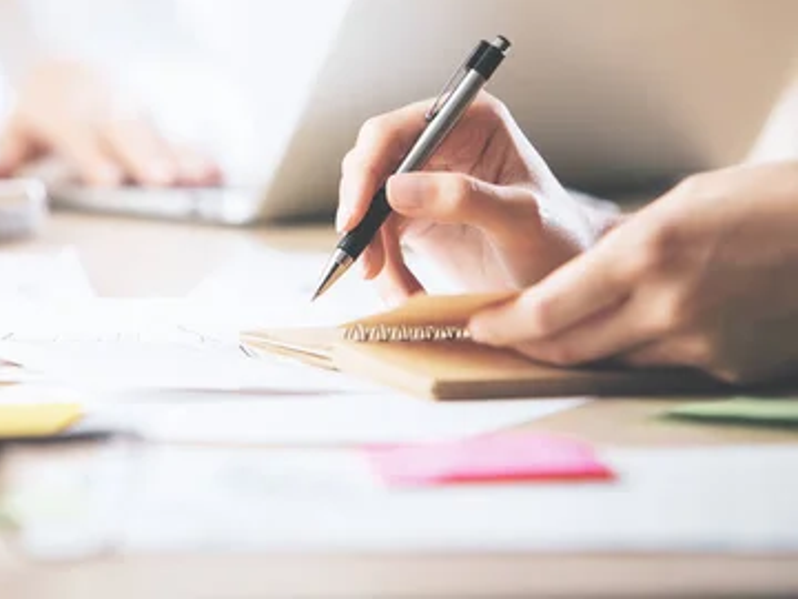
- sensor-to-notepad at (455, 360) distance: 0.848 m.
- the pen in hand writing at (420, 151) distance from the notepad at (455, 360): 0.089 m.
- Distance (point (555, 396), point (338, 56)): 0.337 m.
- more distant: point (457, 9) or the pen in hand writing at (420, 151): Point (457, 9).
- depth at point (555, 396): 0.826 m.
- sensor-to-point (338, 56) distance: 1.130 m.
